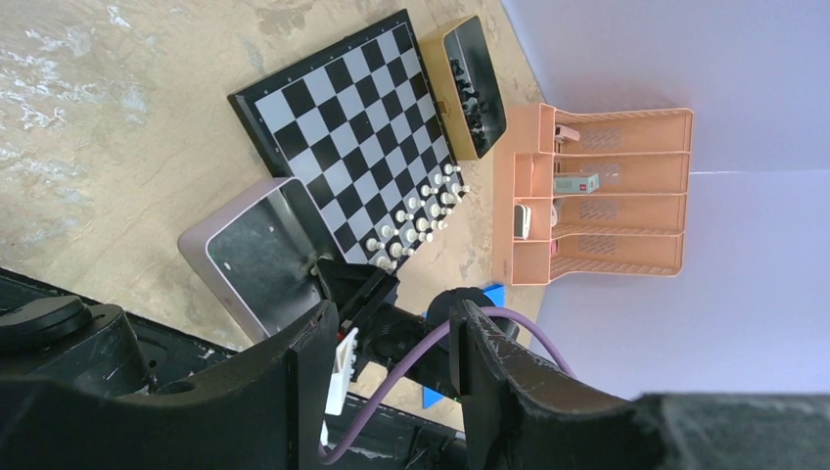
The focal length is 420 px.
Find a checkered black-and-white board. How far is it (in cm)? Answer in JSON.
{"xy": [341, 119], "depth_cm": 47.5}
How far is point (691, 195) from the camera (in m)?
0.980
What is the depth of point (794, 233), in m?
0.830
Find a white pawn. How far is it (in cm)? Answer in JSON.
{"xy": [376, 245], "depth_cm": 52.1}
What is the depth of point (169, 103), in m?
0.353
